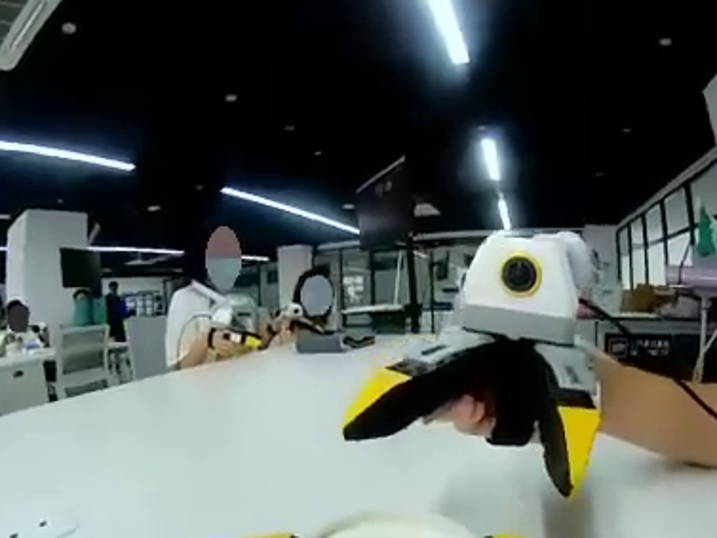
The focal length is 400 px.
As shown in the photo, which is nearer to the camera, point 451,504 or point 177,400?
point 451,504

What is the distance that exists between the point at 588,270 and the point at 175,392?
0.804 metres

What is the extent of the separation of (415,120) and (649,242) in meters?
4.573

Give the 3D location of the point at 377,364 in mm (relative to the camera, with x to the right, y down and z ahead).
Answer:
(46, 234, 976)

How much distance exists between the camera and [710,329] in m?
2.124

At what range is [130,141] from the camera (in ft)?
11.988

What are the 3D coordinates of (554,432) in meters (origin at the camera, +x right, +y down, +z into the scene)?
(0.084, 0.067, 0.147)

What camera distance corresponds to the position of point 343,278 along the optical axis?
20.164 ft

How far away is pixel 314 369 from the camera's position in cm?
96.2

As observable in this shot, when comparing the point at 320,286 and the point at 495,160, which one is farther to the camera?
the point at 495,160

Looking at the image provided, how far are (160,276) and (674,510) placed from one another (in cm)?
690.7

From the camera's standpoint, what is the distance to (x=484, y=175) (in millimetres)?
5272

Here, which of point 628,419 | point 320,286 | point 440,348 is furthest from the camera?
point 320,286

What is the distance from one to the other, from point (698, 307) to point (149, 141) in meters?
5.263

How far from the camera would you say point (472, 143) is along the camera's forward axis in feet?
14.518

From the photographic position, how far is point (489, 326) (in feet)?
0.799

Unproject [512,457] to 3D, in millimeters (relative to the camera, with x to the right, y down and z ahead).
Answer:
(155, 186, 353)

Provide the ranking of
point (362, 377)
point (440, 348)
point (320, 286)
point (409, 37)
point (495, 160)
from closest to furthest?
point (440, 348), point (362, 377), point (320, 286), point (409, 37), point (495, 160)

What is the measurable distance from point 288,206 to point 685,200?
223.47 inches

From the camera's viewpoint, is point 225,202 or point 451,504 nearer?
point 451,504

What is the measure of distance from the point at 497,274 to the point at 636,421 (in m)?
0.192

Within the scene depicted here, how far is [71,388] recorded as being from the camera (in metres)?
2.117

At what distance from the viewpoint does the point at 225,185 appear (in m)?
5.237
